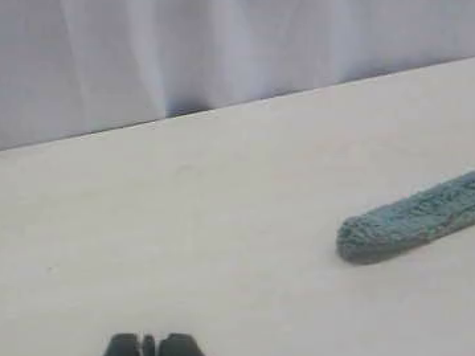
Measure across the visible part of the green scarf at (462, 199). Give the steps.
Physical size ≈ 3.7 cm
Endpoints: (455, 178), (472, 225)
Apparent size = √((472 − 455)² + (225 − 178)²) = 50 px
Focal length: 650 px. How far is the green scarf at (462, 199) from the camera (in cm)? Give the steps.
Depth = focal length × physical size / apparent size = 650 × 3.7 / 50 = 48.1 cm
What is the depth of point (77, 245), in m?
0.512
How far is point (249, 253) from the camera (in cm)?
46.4
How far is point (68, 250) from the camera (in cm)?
50.9
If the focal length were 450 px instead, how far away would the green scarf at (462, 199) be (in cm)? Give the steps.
Depth = focal length × physical size / apparent size = 450 × 3.7 / 50 = 33.3 cm
